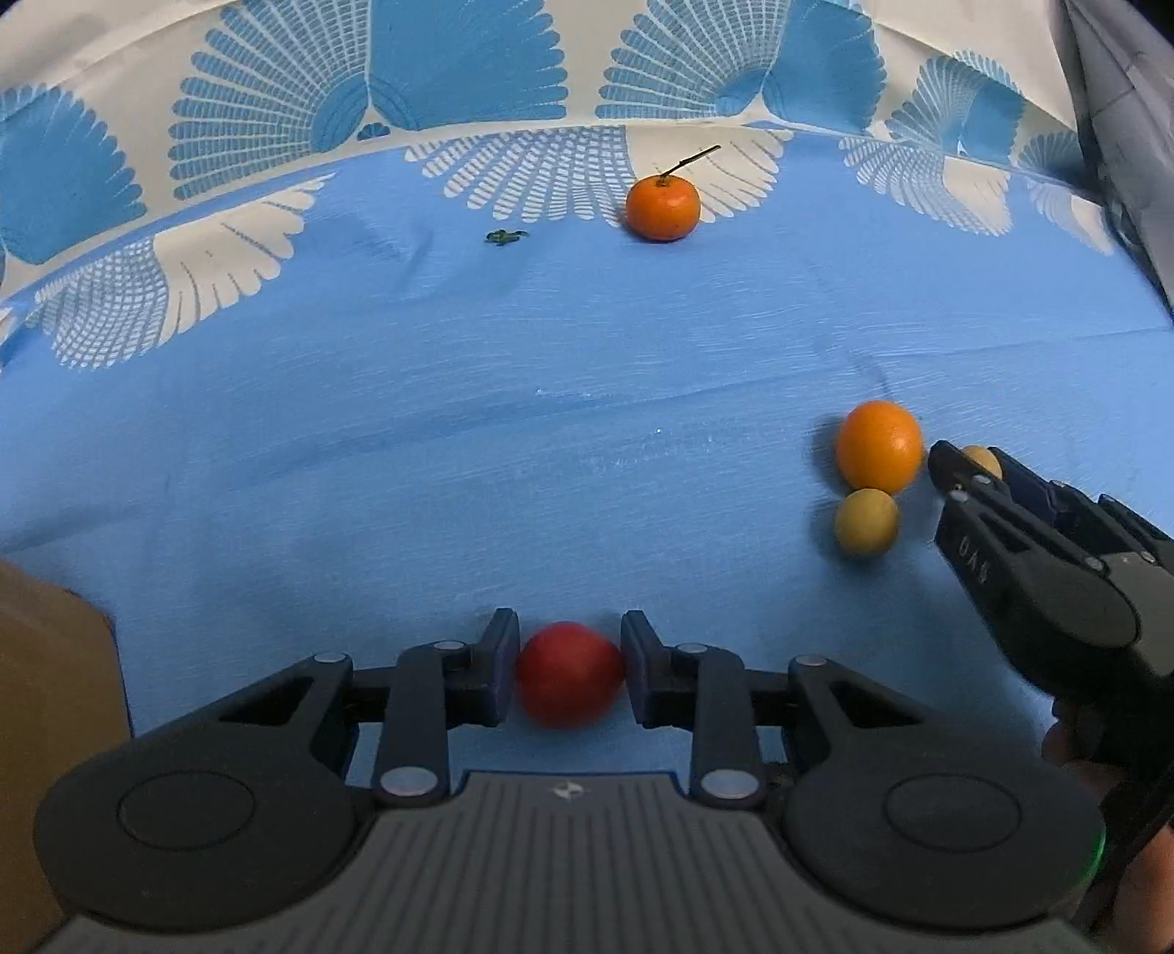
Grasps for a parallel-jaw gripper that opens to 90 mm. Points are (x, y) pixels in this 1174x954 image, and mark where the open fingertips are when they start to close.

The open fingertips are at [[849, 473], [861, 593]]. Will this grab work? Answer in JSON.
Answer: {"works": false, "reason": "blocked"}

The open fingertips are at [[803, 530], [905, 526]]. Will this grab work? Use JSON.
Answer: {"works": true}

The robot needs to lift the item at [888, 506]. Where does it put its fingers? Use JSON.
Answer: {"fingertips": [[821, 482], [893, 580]]}

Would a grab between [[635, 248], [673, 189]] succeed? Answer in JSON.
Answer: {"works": true}

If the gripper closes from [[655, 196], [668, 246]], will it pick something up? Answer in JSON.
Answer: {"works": true}

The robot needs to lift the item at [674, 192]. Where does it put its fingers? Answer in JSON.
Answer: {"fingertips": [[586, 216], [733, 225]]}

